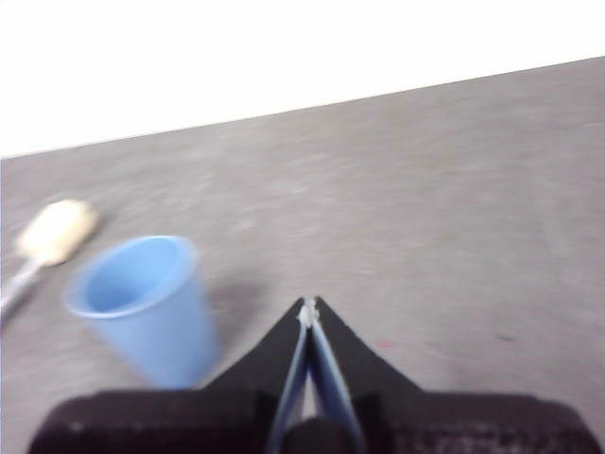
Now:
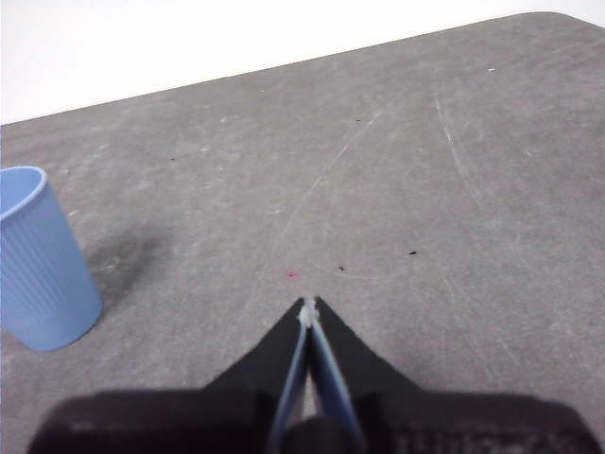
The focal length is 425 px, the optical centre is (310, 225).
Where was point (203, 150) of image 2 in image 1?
[300, 191]
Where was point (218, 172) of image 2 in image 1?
[314, 219]
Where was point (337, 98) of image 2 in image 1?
[428, 144]
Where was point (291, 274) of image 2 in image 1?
[385, 345]
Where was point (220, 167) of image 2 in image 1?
[315, 213]
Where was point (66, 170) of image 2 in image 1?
[174, 200]
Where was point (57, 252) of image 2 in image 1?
[192, 313]
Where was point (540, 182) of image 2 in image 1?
out of view
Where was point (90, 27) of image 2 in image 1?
[198, 58]
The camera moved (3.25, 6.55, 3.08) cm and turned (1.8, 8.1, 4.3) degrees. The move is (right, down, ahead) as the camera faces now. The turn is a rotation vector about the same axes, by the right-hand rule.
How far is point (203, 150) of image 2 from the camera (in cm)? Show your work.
Match in image 1: (300, 191)
Lens distortion: small
Without the rotation = (300, 191) rotated by (-1.8, -8.1, -4.3) degrees = (237, 207)
Shift in y = 207 − 150 = 57 px
Pixels from centre = 207 − 225 = -18 px
Depth = (focal length × move down − pixels from centre × move ahead) ÷ shift = (425 × 6.55 − (-18) × 3.08) ÷ 57 = (2783.75 − (-55.44)) ÷ 57 = 2839.19 ÷ 57 = 49.8 cm
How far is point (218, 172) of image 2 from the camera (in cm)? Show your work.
Match in image 1: (314, 219)
Lens distortion: small
Without the rotation = (314, 219) rotated by (-1.8, -8.1, -4.3) degrees = (254, 234)
Shift in y = 234 − 172 = 62 px
Pixels from centre = 234 − 225 = 9 px
Depth = (focal length × move down − pixels from centre × move ahead) ÷ shift = (425 × 6.55 − 9 × 3.08) ÷ 62 = (2783.75 − 27.72) ÷ 62 = 2756.03 ÷ 62 = 44.5 cm
